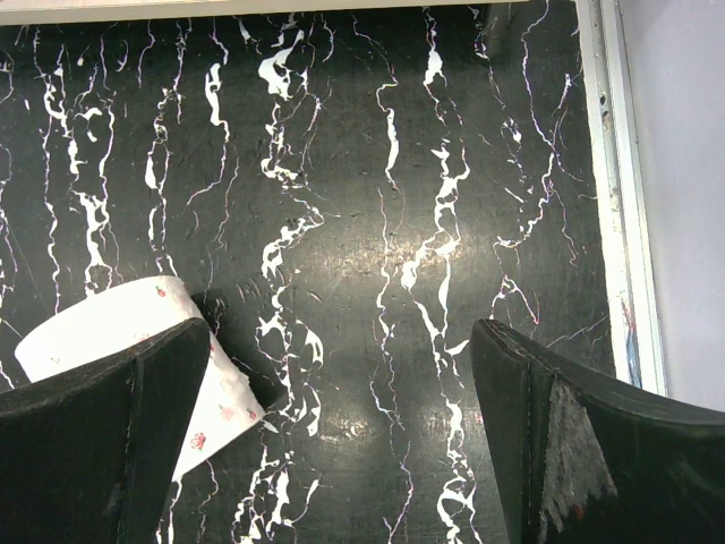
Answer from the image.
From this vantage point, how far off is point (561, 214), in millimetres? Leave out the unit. 324
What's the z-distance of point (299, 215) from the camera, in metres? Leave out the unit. 0.346
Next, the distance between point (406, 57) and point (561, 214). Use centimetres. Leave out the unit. 16.9
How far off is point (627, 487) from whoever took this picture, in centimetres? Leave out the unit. 6.5
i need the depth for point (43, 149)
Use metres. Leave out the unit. 0.375
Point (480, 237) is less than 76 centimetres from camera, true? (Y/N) Y.
